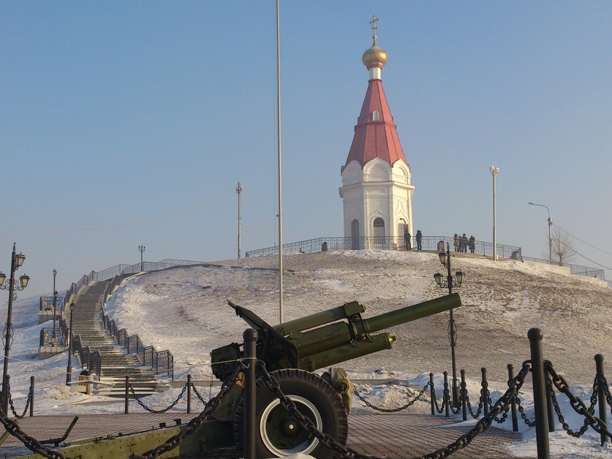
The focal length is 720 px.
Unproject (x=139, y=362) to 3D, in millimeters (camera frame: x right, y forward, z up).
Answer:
(-6428, 27693, -5118)

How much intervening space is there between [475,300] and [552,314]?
415 centimetres

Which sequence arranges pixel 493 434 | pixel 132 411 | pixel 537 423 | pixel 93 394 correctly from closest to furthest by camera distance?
pixel 537 423 < pixel 493 434 < pixel 132 411 < pixel 93 394

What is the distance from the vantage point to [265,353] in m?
8.71

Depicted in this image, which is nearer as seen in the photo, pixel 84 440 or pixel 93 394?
pixel 84 440

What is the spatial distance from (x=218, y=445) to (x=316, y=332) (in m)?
1.94

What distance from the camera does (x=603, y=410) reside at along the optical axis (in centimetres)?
958

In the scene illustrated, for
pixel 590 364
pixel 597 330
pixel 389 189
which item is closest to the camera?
pixel 590 364

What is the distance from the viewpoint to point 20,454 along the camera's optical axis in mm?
9209

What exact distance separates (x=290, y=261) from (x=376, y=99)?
17533 mm

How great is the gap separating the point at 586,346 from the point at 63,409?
81.7ft

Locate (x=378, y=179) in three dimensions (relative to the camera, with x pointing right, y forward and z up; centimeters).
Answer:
(563, 5665, 390)

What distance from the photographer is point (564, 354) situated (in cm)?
3232

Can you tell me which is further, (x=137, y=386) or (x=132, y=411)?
(x=137, y=386)

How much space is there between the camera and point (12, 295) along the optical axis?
74.7ft

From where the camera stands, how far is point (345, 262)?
1923 inches

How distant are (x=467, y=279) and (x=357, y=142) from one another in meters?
17.6

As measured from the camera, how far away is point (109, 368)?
26459 mm

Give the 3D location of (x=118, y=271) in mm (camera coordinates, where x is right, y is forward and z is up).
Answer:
(-14652, 55946, -3281)

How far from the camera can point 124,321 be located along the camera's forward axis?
36721 mm

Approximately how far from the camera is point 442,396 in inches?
811

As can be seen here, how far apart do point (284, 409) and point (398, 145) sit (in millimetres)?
52707

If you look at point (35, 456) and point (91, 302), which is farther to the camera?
point (91, 302)
